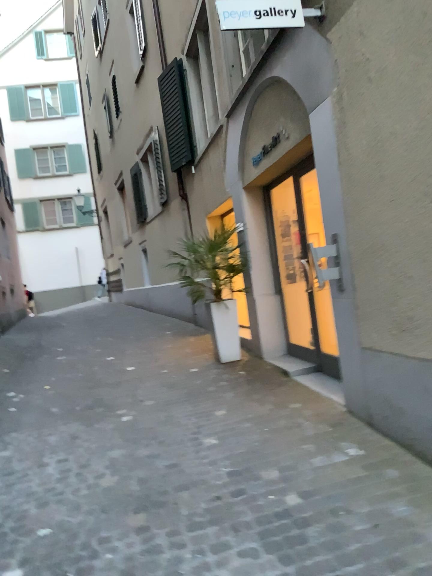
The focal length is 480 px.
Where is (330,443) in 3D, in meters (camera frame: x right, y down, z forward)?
(0.73, 1.02, 3.01)

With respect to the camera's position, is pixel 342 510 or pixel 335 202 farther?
pixel 335 202

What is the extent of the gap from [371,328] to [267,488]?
114 centimetres

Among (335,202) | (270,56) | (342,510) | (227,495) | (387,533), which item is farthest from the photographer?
(270,56)

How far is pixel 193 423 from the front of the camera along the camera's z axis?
3.63 meters

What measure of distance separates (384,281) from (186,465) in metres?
1.61

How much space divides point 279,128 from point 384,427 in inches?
102

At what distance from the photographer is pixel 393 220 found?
258 cm

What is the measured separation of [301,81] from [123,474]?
294 centimetres

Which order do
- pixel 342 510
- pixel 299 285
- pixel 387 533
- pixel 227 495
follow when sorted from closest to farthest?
pixel 387 533 → pixel 342 510 → pixel 227 495 → pixel 299 285

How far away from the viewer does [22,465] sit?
126 inches

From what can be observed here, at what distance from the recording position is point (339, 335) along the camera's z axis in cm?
342

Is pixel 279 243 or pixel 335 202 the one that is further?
pixel 279 243

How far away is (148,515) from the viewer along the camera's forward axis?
2.41m

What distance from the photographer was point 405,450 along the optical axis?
2738 millimetres

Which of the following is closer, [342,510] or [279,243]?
[342,510]

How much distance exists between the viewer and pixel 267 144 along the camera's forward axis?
4414 millimetres

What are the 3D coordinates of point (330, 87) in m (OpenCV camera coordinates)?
(0.76, -1.27, 3.13)

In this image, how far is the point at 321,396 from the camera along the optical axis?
397cm

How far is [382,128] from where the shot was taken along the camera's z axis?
259 centimetres

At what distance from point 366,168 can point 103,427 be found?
8.85 feet

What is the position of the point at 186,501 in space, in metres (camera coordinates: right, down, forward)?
(-0.15, 1.15, 2.50)

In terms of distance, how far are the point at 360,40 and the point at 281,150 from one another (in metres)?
1.37
